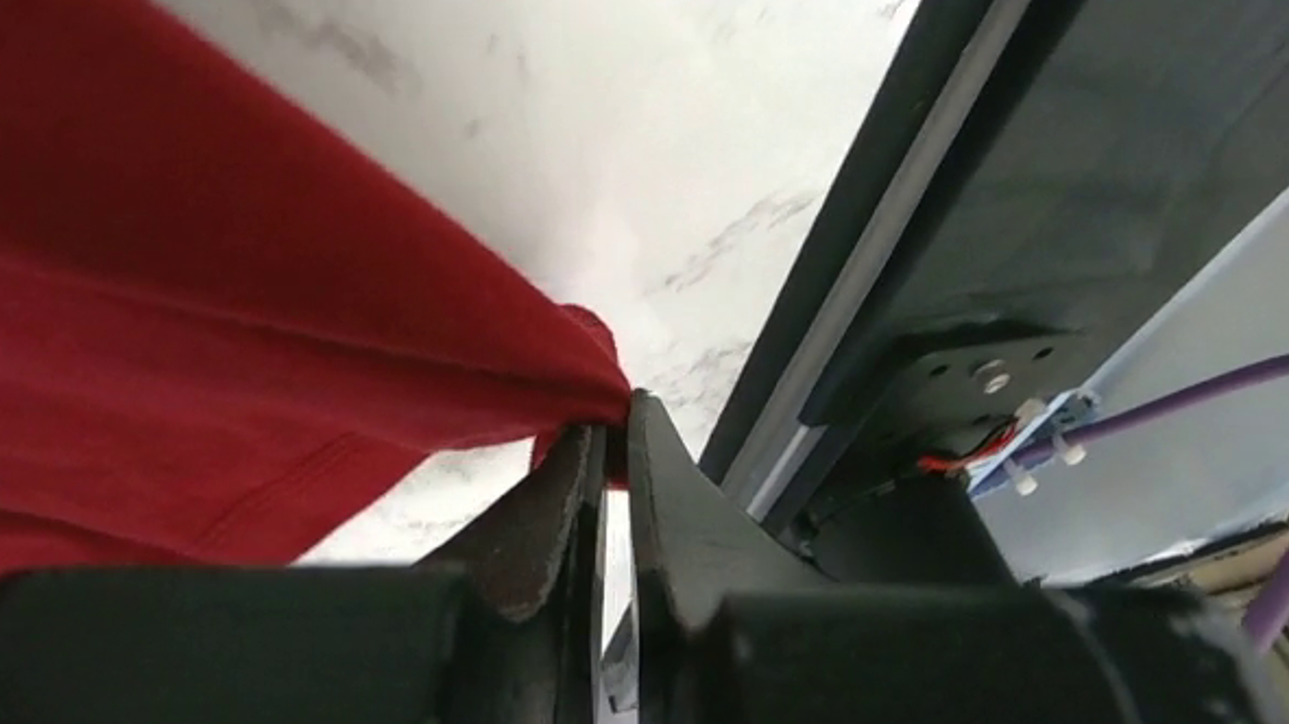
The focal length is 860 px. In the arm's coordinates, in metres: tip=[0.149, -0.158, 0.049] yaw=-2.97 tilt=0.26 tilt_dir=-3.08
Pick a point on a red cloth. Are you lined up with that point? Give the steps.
Red cloth: pixel (105, 358)
Where the gripper would land: (559, 223)
Error right in the image ≈ -0.078 m
Error up in the image ≈ 0.020 m (measured in the arm's xy plane; from this camera angle, the point appears below the landing spot)
Image right, in the arm's axes = (cos(yaw), sin(yaw)) = (cos(-2.97), sin(-2.97)) = (-0.985, -0.171)
Image up, in the arm's axes = (-sin(yaw), cos(yaw)) = (0.171, -0.985)
Move = error right × image right + error up × image up = -0.078 × (-0.985, -0.171) + 0.020 × (0.171, -0.985) = (0.080, -0.006) m
Target = tip + move = (0.149, -0.158) + (0.080, -0.006) = (0.229, -0.164) m
Distance to move = √(0.080² + (-0.006)²) = 0.080 m
Lined up (within 0.02 m)? 0.080 ≥ 0.02, so no
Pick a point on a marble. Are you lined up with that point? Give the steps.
Marble: pixel (605, 9)
Where the gripper would land: (559, 223)
Error right in the image ≈ 0.011 m
Error up in the image ≈ 0.049 m
Image right, in the arm's axes = (cos(yaw), sin(yaw)) = (cos(-2.97), sin(-2.97)) = (-0.985, -0.171)
Image up, in the arm's axes = (-sin(yaw), cos(yaw)) = (0.171, -0.985)
Move = error right × image right + error up × image up = 0.011 × (-0.985, -0.171) + 0.049 × (0.171, -0.985) = (-0.002, -0.050) m
Target = tip + move = (0.149, -0.158) + (-0.002, -0.050) = (0.147, -0.208) m
Distance to move = √((-0.002)² + (-0.050)²) = 0.050 m
Lined up (within 0.02 m)? 0.050 ≥ 0.02, so no
